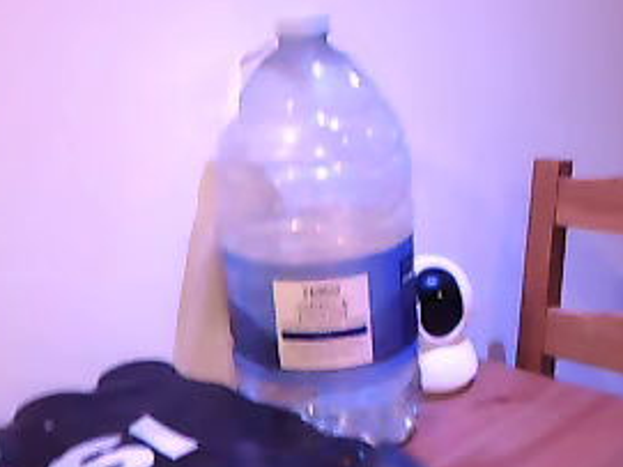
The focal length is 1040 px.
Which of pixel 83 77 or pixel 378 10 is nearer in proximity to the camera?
pixel 83 77

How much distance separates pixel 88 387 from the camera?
771 millimetres

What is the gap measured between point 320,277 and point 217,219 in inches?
4.21

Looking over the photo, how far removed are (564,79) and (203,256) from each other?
0.526 metres

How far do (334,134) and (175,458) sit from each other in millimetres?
273

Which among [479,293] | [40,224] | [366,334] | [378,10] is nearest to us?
[40,224]

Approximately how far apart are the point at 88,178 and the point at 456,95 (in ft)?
1.403

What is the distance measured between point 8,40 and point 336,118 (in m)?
0.236

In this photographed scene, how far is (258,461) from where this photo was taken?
0.588 m

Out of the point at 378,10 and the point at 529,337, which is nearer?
the point at 378,10

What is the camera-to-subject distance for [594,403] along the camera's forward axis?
2.913 feet

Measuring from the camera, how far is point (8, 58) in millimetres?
684

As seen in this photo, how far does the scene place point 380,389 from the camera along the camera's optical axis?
802 millimetres

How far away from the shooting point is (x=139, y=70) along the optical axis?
75.7 cm

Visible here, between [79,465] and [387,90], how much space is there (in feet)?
1.589

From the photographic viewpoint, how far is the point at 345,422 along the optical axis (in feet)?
2.614

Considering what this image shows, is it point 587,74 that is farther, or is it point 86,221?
point 587,74

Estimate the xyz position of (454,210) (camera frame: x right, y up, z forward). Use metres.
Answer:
(0.144, 0.023, 1.056)

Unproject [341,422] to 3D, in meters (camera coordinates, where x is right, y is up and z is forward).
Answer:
(0.023, -0.145, 0.796)

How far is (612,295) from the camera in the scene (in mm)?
1347

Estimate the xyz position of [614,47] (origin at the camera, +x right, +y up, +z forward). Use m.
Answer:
(0.348, 0.214, 1.212)

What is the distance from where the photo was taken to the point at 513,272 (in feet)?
3.765

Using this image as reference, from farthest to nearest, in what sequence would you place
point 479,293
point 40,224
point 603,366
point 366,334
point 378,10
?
point 479,293 > point 603,366 > point 378,10 > point 366,334 > point 40,224
